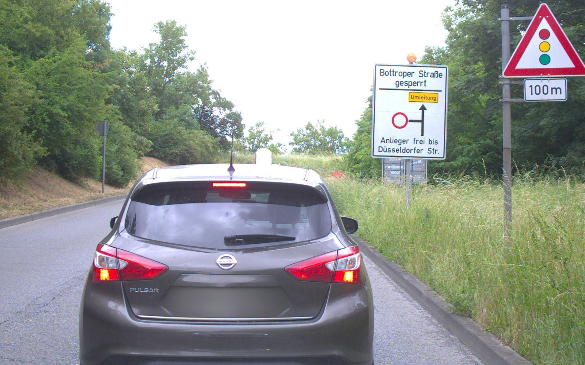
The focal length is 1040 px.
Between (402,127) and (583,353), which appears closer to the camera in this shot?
(583,353)

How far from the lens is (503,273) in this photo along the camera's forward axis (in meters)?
8.31

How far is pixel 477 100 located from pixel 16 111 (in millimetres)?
14779

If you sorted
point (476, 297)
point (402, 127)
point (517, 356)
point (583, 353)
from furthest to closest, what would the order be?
1. point (402, 127)
2. point (476, 297)
3. point (517, 356)
4. point (583, 353)

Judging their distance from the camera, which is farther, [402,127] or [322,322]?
[402,127]

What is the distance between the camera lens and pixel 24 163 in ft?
100

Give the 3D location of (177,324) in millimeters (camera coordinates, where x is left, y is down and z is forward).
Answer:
(625, 803, 5784)

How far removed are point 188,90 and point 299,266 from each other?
71.6 meters

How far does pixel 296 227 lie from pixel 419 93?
1665 cm

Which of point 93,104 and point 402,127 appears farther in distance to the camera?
point 93,104

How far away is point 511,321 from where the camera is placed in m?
8.35

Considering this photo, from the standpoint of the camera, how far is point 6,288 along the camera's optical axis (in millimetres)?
12277

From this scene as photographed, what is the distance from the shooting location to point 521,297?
8214 millimetres

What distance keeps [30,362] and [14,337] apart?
1152 millimetres

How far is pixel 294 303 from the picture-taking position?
589 cm

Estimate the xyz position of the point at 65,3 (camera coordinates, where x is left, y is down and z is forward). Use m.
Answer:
(7.83, -6.06, 36.25)

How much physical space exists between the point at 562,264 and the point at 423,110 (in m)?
14.7

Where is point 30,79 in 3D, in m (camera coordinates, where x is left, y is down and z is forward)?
(8.23, -3.12, 33.01)

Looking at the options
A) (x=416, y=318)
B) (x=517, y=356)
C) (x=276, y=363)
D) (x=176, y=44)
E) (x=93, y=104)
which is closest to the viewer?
(x=276, y=363)

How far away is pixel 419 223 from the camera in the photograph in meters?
15.4

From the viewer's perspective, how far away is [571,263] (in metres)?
7.53

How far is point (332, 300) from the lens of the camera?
19.3 ft

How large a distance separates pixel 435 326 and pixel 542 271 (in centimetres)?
271
